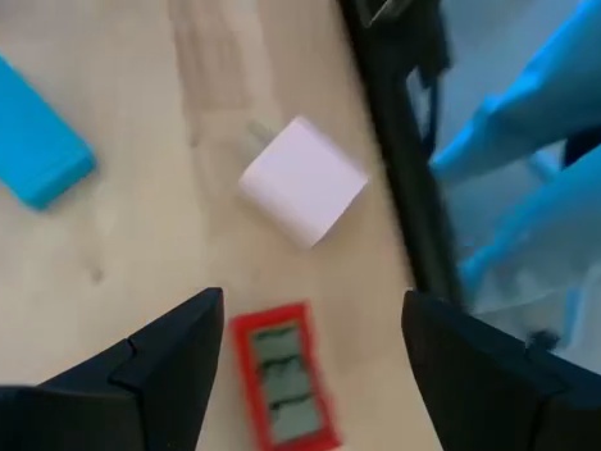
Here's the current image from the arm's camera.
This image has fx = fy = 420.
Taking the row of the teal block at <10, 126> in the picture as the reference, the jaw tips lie below it.
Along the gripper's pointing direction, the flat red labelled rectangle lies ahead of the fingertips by 0.045 m.
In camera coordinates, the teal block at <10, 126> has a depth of 0.169 m.
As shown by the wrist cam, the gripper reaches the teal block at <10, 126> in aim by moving up.
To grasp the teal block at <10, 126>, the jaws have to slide left.
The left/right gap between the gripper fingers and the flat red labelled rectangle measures 0.006 m to the left.
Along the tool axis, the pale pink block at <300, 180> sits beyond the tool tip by 0.080 m.
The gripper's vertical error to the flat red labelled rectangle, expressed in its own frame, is 0.062 m down.
